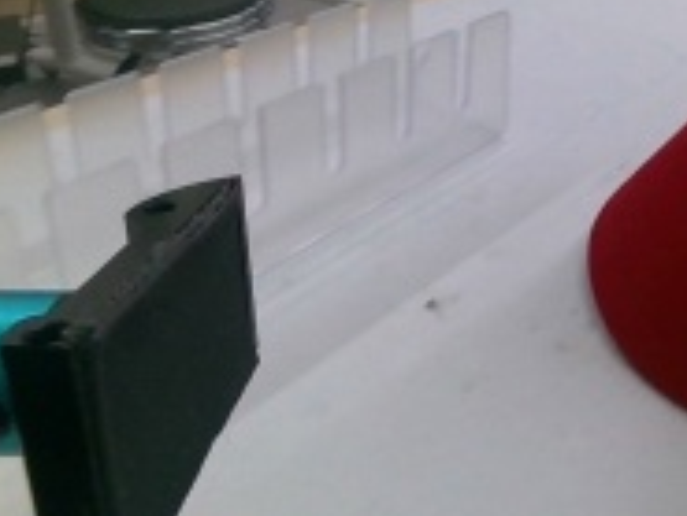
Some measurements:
### How much further from the camera does point column 328, row 443 appear to be than point column 157, row 402 (m)? A rough figure will do. Use a full sentence.
The depth gap between point column 157, row 402 and the farther point column 328, row 443 is 0.17 meters.

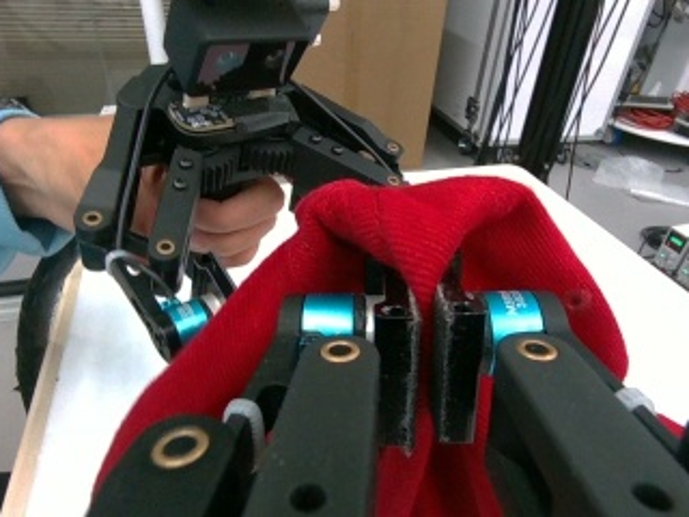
### How much further from the camera does point column 647, row 59 appear to be than point column 341, row 63 (m)? A rough figure will do. Use a full sentence.
The depth gap between point column 341, row 63 and the farther point column 647, row 59 is 0.79 meters.

